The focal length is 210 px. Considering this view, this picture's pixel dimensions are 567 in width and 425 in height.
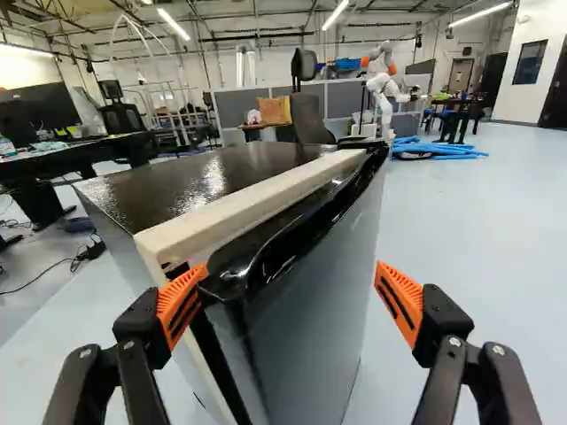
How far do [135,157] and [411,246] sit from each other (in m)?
2.566

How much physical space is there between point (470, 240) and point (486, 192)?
1.080 meters

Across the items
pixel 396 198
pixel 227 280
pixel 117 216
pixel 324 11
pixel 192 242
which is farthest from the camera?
pixel 324 11

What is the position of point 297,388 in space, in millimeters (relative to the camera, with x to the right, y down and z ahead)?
(7, 221, 277)

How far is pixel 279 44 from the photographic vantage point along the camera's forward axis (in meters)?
6.261

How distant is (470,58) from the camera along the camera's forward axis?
6.341 m

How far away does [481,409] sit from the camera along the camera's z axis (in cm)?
9.4

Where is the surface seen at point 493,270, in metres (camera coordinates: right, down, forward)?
(1.119, 0.275, 1.156)

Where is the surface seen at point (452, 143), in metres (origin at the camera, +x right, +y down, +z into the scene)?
(2.692, -1.296, 3.511)

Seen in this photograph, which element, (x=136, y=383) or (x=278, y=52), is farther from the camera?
(x=278, y=52)

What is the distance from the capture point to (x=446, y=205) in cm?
189.7

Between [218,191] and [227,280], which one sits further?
[218,191]

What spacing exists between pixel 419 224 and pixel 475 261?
1.550 feet

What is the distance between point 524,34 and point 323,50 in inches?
204.58

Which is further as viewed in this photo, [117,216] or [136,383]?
[117,216]

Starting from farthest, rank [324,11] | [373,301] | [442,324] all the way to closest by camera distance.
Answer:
[324,11] → [373,301] → [442,324]

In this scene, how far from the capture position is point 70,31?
4692 millimetres

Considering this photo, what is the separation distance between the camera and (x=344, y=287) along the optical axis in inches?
14.15

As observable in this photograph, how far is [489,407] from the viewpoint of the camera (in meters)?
0.088

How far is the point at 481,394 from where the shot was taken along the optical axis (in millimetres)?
98

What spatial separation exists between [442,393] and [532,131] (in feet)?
26.184

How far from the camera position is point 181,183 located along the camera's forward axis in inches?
12.17

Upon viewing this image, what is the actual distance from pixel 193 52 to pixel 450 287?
7909 millimetres
